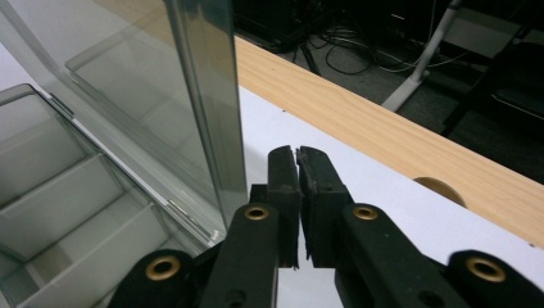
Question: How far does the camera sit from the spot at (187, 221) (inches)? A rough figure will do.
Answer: Approx. 5 inches

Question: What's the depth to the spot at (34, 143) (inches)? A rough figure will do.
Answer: Approx. 7 inches

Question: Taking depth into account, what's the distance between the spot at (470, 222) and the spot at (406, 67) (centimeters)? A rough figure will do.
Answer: Approx. 154 centimeters

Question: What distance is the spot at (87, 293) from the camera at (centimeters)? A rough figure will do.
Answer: Approx. 13 centimeters

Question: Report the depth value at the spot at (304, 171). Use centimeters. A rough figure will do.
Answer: Approx. 9 centimeters

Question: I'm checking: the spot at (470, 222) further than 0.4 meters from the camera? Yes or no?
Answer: No

